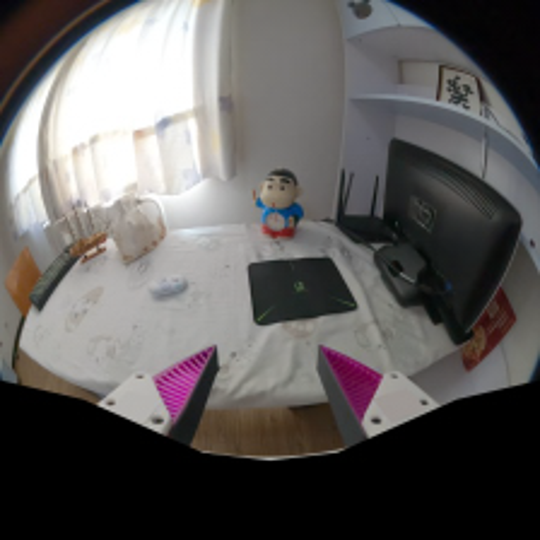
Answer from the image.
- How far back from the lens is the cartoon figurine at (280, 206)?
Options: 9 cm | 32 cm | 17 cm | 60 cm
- 60 cm
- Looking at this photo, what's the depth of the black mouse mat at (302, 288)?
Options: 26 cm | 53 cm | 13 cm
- 53 cm
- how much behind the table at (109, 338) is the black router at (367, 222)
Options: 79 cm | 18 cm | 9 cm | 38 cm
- 38 cm
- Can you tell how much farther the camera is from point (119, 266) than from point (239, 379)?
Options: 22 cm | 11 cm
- 22 cm
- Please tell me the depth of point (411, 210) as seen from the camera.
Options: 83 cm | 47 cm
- 47 cm
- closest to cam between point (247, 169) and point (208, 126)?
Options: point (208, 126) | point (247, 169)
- point (208, 126)
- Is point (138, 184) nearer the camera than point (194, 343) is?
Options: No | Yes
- No
